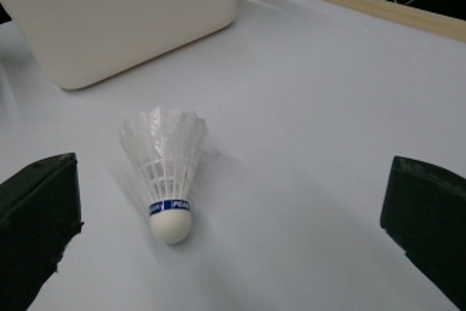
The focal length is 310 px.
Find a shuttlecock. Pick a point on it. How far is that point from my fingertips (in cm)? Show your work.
Where the fingertips would meet: pixel (223, 157), depth ≈ 11.2 cm
Shuttlecock: pixel (166, 164), depth ≈ 19.7 cm
Forward = object depth - fingertip depth = 19.7 - 11.2 = 8.5 cm
Right of the fingertips ≈ -3.0 cm
Down from the fingertips ≈ 0.9 cm
Distance = sqrt(forward^2 + right^2 + down^2) = sqrt(8.5^2 + (-3.0)^2 + 0.9^2) = 9.1 cm
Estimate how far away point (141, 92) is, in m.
0.320
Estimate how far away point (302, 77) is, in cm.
30.3
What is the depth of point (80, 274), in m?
0.191
